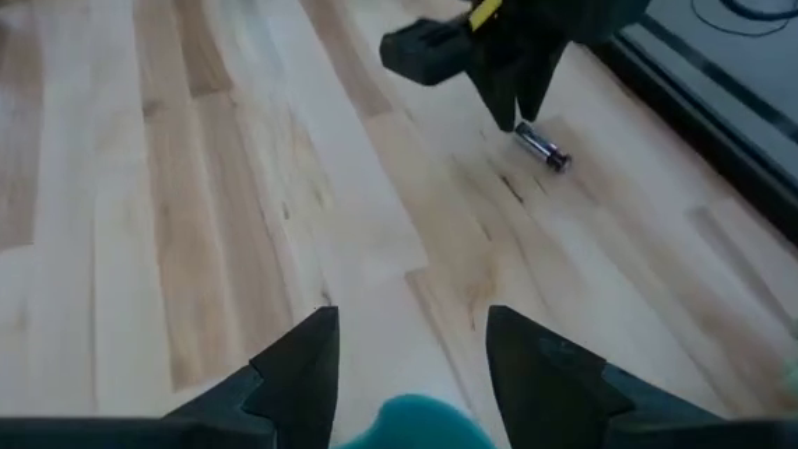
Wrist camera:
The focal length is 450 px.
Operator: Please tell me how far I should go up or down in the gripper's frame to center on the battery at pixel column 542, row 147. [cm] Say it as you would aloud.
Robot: Up by one centimetre
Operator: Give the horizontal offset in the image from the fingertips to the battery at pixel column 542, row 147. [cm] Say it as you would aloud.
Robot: Right by twelve centimetres
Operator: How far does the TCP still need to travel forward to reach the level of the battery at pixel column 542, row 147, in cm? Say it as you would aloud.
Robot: Twenty-five centimetres
